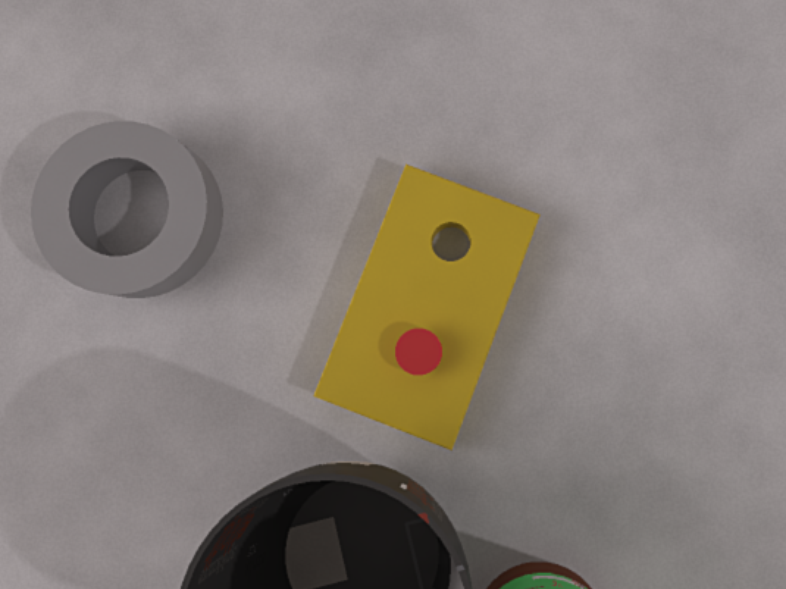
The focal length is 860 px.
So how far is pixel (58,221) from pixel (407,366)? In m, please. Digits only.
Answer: 0.120
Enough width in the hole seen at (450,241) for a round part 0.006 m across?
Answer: yes
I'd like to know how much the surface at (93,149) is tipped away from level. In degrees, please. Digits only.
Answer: 0
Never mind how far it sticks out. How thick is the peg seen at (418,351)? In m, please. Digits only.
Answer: 0.015
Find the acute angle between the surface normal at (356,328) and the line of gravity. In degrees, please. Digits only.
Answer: 0
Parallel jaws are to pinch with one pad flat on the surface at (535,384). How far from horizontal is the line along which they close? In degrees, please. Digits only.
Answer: 90
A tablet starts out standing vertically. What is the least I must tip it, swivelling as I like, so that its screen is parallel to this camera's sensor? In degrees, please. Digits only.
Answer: 84
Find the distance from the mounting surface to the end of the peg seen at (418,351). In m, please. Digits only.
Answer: 0.006
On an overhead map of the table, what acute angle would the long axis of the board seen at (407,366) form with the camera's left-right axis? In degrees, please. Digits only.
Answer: 69
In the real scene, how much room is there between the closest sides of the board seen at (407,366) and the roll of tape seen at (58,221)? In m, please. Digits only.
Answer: 0.051
